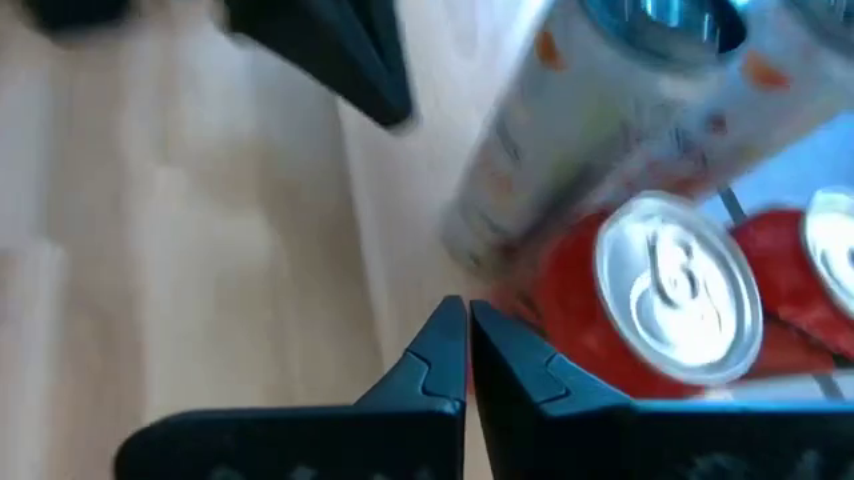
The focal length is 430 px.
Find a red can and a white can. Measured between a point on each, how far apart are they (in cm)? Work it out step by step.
Red can: pixel (645, 306), depth: about 11.3 cm
White can: pixel (623, 59), depth: about 12.0 cm
Difference in the image plane: about 6.8 cm
Depth difference = 12.0 - 11.3 = 0.7 cm
Straight-line distance = sqrt(difference in the image plane^2 + depth difference^2) = sqrt(6.8^2 + 0.7^2) = 6.8 cm
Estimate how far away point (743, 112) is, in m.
0.16
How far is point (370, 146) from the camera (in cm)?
26.3
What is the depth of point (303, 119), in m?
0.31
